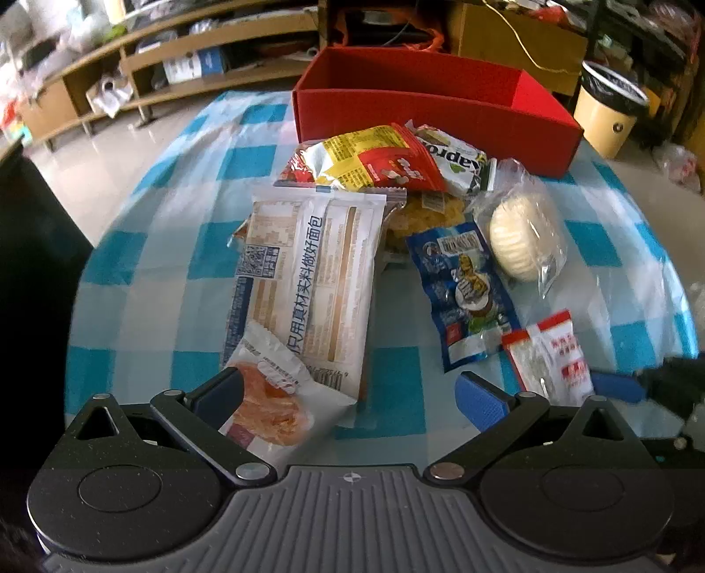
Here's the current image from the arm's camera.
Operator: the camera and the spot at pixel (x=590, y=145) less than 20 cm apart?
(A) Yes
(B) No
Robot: B
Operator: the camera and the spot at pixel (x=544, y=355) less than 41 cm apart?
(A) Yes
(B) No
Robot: A
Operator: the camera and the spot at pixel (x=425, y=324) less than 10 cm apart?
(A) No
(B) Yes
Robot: A
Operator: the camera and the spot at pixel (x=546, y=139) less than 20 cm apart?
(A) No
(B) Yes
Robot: A
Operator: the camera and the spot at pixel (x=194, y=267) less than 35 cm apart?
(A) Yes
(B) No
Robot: A
